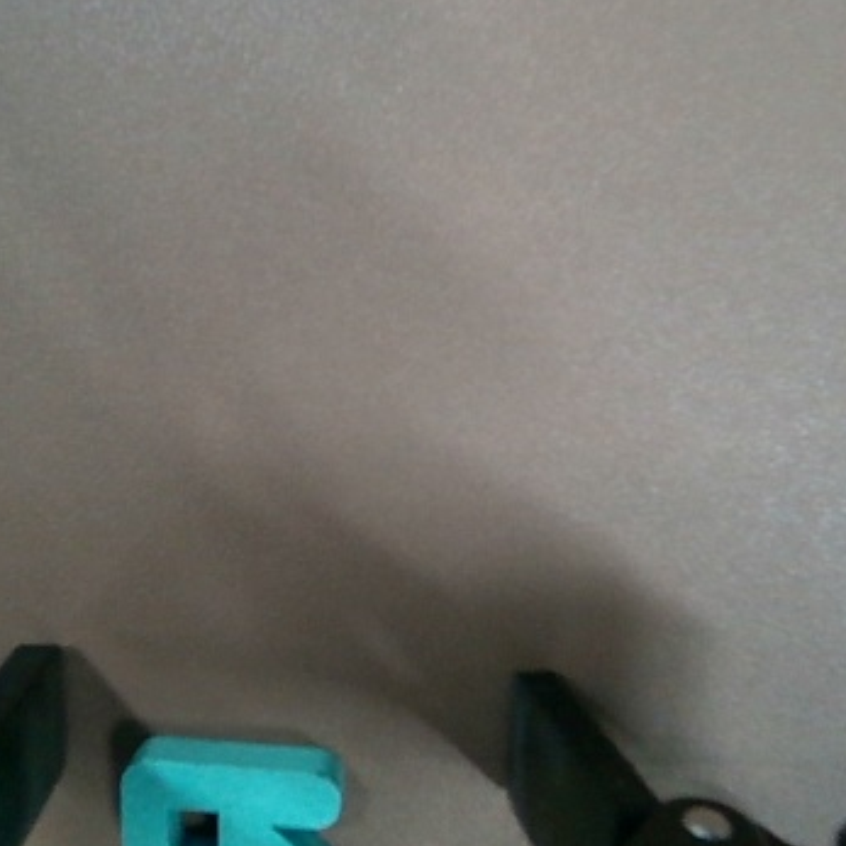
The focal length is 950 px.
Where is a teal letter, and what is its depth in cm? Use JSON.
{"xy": [220, 815], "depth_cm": 14.4}
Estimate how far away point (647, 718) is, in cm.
14.3
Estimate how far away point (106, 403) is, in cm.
14.4
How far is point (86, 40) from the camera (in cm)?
13.8
